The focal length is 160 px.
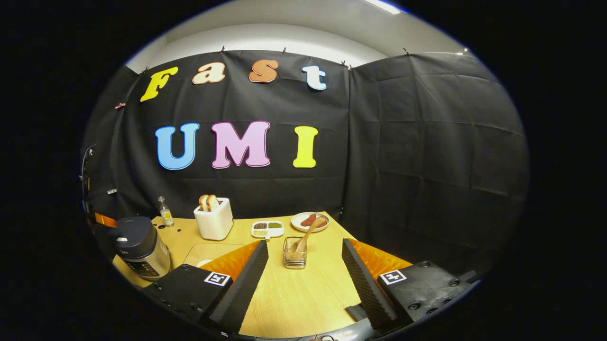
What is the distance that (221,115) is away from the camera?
0.764 meters

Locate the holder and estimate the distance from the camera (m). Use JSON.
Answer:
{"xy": [295, 259], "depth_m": 0.411}

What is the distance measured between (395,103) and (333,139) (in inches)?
23.06

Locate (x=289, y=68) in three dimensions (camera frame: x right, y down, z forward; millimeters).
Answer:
(-115, -912, 879)

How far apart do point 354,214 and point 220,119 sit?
123.7 centimetres

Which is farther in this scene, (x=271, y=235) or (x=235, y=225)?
(x=235, y=225)

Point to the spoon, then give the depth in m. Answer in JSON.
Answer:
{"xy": [308, 234], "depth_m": 0.472}

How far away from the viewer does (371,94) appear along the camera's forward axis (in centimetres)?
98.1

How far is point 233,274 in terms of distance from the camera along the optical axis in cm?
7.3

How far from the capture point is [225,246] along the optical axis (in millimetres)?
519

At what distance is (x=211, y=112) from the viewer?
2.404 ft

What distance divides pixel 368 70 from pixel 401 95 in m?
0.474

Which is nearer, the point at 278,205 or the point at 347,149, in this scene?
the point at 278,205

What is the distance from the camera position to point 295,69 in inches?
35.28

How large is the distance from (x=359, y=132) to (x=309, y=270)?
3.658 feet

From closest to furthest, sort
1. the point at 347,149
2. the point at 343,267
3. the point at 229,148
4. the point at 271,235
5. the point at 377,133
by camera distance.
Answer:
the point at 343,267, the point at 271,235, the point at 229,148, the point at 377,133, the point at 347,149

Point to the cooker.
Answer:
[139,246]

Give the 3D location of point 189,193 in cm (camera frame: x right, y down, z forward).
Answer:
(-72.3, 13.9, 74.6)

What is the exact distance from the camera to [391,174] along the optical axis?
89.0cm

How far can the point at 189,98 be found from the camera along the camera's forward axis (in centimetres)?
63.9
